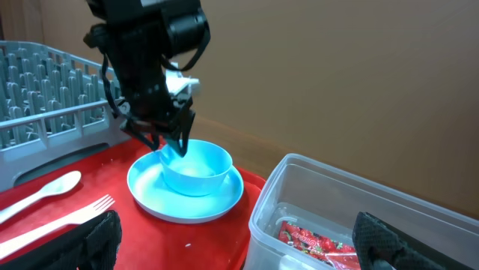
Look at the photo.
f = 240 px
Operator: Which way should the camera pan to push the shiny red snack wrapper further from the centre of the view, right or left?
Robot: left
Operator: Which way does the shiny red snack wrapper travel if it's shoved outward, away from the photo's middle, right or left?
Robot: right
